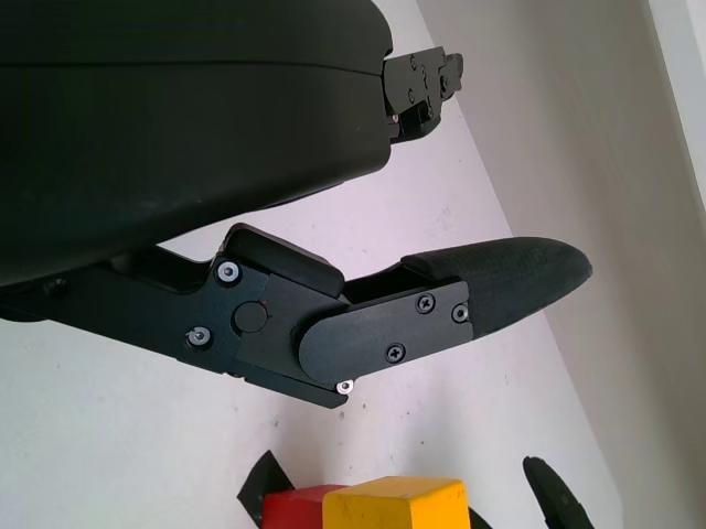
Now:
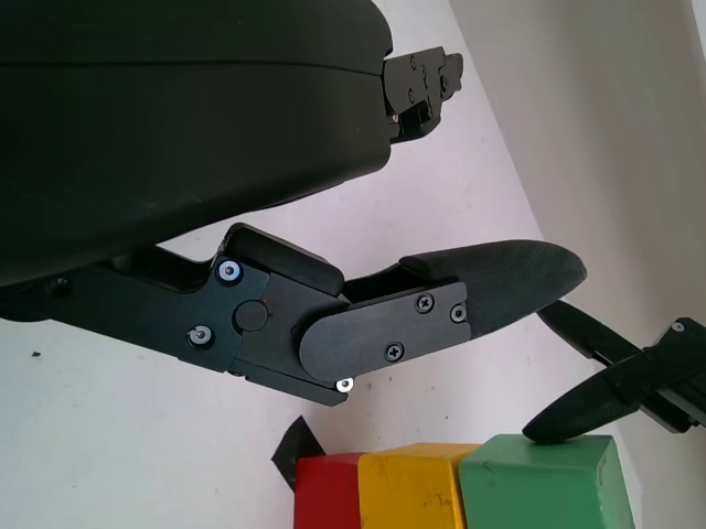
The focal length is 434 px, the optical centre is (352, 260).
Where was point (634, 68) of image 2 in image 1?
[606, 94]
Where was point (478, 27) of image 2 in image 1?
[455, 51]
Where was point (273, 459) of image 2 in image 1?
[238, 496]
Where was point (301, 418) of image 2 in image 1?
[269, 452]
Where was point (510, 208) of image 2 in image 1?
[488, 229]
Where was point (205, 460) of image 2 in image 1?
[166, 501]
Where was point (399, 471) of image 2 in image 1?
[363, 511]
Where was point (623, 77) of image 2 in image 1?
[596, 102]
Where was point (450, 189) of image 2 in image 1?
[427, 211]
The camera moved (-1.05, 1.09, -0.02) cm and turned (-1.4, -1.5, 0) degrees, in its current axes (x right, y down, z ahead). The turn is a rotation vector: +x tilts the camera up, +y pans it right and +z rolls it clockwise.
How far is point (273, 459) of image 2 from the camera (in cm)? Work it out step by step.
Match in image 1: (238, 496)
Lens distortion: small
Without the rotation = (238, 496) rotated by (1.4, 1.5, 0) degrees = (251, 481)
Parallax in x = 251 − 273 = -22 px
Pixels from centre = 251 − 352 = -101 px
Depth = (focal length × move right − pixels from centre × move ahead) ÷ parallax = (434 × (-1.05) − (-101) × (-0.02)) ÷ (-22) = (-455.7 − 2.02) ÷ (-22) = -457.72 ÷ (-22) = 20.8 cm
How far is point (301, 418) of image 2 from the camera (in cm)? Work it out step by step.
Match in image 1: (269, 452)
Lens distortion: small
Without the rotation = (269, 452) rotated by (1.4, 1.5, 0) degrees = (282, 439)
Parallax in y = 439 − 418 = 21 px
Pixels from centre = 439 − 260 = 179 px
Depth = (focal length × move down − pixels from centre × move ahead) ÷ parallax = (434 × 1.09 − 179 × (-0.02)) ÷ 21 = (473.06 − (-3.58)) ÷ 21 = 476.64 ÷ 21 = 22.7 cm
